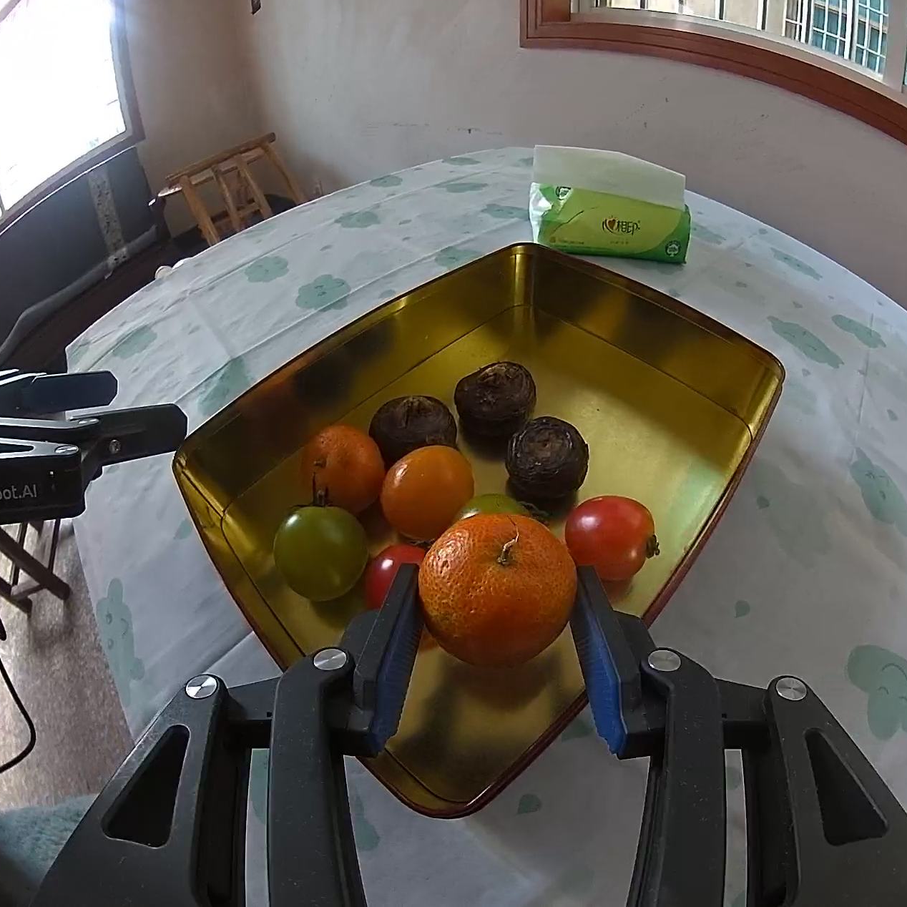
**gripper aperture needed for the orange located at (498, 579), in millimeters?**
38 millimetres

**Camera distance of the gold tin tray, in millimeters?**
231 millimetres

